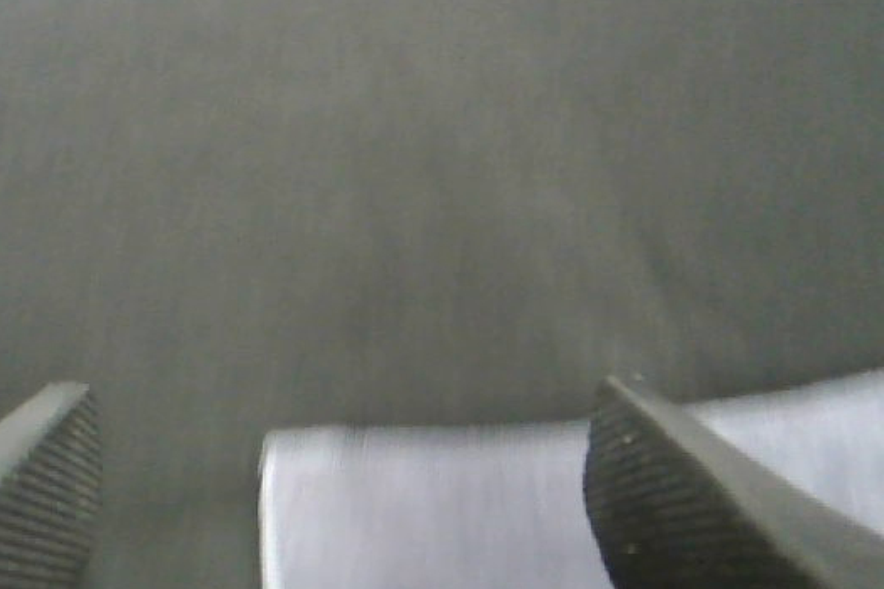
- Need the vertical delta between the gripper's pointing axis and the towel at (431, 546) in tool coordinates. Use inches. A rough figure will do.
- 7 inches down.
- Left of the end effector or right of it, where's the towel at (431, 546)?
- Right.
